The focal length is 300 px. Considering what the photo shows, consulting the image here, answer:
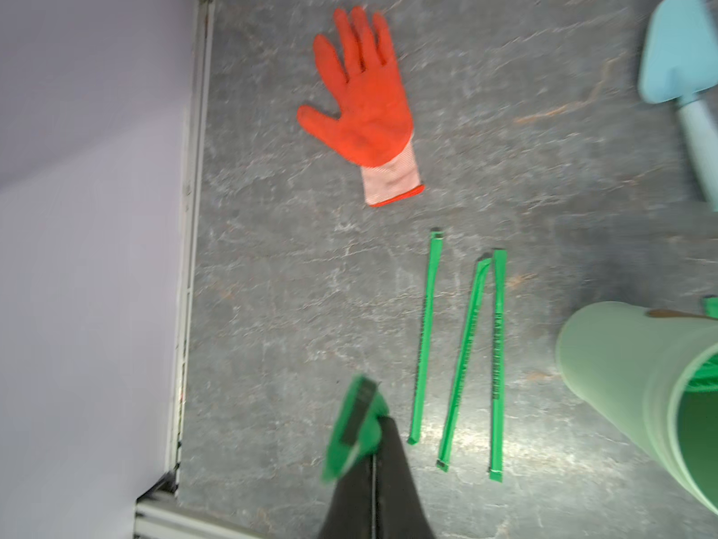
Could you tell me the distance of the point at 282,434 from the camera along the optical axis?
398mm

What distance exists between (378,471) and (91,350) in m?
0.445

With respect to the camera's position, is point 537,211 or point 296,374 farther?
point 296,374

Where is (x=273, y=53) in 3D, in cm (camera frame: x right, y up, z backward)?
(-11.2, 26.9, -40.0)

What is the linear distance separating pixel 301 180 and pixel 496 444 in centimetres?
37.2

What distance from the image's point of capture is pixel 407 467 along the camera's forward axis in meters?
0.073

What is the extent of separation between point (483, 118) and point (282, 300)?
0.317 metres

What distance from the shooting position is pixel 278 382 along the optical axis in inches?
15.70

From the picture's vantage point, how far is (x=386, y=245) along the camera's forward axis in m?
0.367

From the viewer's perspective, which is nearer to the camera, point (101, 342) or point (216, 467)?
point (101, 342)

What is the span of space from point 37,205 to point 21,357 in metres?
0.142

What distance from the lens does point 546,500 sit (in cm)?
33.0

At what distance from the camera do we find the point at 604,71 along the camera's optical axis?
1.032 feet

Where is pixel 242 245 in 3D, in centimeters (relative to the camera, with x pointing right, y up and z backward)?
(-15.5, 3.1, -40.9)

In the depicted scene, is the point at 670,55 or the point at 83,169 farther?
the point at 83,169

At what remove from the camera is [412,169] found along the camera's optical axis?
0.355 meters

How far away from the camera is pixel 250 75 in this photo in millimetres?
407
